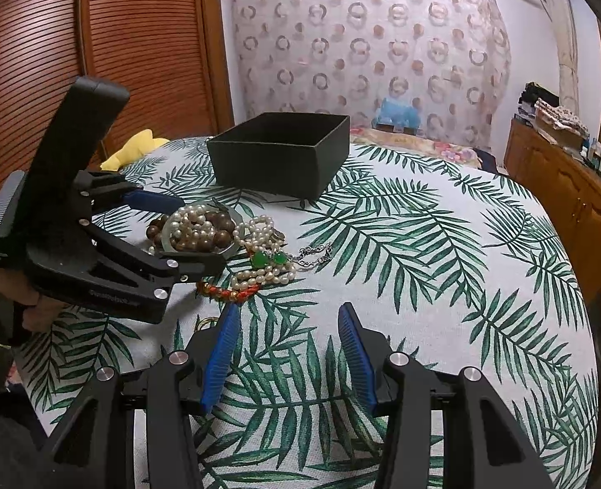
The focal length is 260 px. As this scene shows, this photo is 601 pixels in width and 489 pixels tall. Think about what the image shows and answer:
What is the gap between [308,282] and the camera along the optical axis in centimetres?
17.4

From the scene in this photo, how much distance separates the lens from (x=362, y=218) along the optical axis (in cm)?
22.4

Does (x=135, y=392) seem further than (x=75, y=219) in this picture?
No

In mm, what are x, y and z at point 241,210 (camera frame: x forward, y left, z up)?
(245, 57, 33)

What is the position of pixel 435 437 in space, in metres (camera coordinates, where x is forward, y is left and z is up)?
(0.088, -0.069, -0.096)

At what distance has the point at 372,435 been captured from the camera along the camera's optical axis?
0.096 metres

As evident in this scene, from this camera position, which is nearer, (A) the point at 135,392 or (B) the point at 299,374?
(A) the point at 135,392

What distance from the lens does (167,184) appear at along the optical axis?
31.1cm

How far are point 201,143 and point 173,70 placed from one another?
3.024 ft

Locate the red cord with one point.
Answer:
(228, 292)

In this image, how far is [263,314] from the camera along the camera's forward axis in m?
0.156

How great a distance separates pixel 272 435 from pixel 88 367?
0.137m

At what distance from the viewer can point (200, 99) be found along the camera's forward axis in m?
1.164

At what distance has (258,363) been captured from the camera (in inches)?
5.15

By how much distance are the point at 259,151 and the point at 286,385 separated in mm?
202

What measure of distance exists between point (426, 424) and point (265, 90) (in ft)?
8.021

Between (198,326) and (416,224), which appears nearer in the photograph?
(198,326)

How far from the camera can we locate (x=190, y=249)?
186 mm
